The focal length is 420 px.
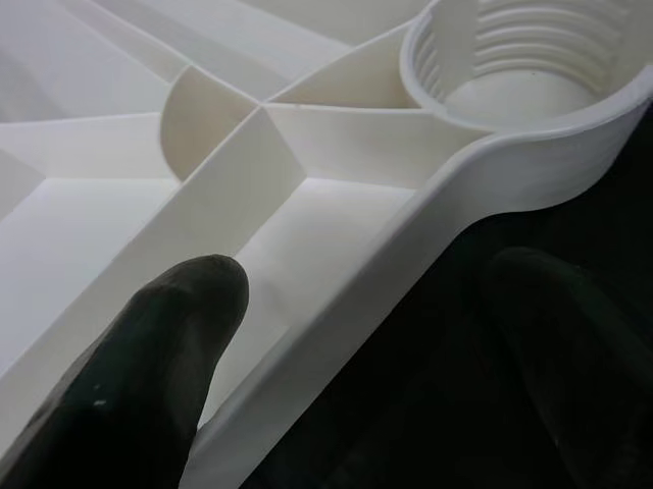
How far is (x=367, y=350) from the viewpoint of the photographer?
110 mm

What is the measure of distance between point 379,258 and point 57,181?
19.6 cm

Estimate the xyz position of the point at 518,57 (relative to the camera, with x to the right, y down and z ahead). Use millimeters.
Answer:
(56, -57, 124)

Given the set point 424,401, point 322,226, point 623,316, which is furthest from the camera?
point 322,226

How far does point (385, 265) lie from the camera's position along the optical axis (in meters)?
0.091

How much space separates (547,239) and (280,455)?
0.280 feet

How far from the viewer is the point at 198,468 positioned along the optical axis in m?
0.079

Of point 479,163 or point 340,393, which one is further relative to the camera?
point 340,393

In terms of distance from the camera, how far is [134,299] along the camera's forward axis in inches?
2.72

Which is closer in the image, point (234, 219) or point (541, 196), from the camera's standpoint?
point (541, 196)

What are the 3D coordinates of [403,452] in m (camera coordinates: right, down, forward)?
(0.016, 0.048, 0.094)

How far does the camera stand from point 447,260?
9.2 cm

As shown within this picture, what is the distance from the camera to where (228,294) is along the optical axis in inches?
3.16

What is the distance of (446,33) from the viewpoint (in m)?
0.114

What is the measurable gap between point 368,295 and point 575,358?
39 mm

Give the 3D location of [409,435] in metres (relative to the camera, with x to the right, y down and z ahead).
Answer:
(0.018, 0.044, 0.095)

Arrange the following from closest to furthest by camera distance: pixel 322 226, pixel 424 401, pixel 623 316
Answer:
pixel 623 316
pixel 424 401
pixel 322 226

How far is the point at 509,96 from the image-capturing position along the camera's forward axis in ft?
0.417

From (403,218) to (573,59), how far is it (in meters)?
0.070

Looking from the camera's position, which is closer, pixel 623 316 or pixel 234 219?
pixel 623 316

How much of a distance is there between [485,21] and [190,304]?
4.33 inches

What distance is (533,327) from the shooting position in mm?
77
